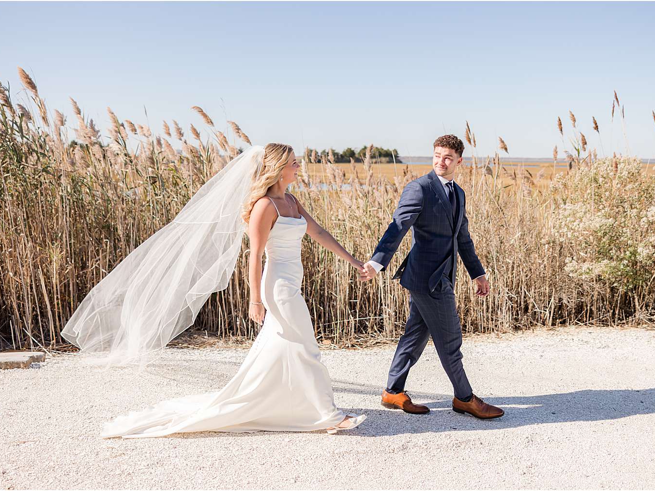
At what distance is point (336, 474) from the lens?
283 centimetres

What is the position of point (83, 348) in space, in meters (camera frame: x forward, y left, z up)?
(3.99, 1.62, -0.68)

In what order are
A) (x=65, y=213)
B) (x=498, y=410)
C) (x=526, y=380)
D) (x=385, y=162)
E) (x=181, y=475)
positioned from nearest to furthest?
(x=181, y=475)
(x=498, y=410)
(x=526, y=380)
(x=65, y=213)
(x=385, y=162)

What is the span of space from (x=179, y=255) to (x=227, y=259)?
13.3 inches

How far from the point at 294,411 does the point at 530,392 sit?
177 cm

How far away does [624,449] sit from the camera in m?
3.14

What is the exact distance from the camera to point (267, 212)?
3157 mm

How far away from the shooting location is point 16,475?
2.84 m

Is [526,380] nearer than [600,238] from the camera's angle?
Yes

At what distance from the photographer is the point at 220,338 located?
5.40 m

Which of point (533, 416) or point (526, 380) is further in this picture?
point (526, 380)

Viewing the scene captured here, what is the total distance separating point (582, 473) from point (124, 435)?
7.71ft

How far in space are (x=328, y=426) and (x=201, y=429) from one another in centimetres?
69

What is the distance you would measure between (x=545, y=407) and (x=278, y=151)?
7.61ft

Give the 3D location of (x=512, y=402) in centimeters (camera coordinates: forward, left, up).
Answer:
(387, -121, -103)

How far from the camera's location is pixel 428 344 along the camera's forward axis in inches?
211

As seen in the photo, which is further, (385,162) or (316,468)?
(385,162)

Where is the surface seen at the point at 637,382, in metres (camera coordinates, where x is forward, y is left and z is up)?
(4.26, -2.24, -0.99)

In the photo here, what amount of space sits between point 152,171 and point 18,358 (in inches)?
79.8

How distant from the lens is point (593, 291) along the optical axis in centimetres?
569

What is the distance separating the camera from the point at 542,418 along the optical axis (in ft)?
11.7

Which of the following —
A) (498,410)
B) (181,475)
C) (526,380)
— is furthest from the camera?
(526,380)

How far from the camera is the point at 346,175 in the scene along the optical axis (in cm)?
654
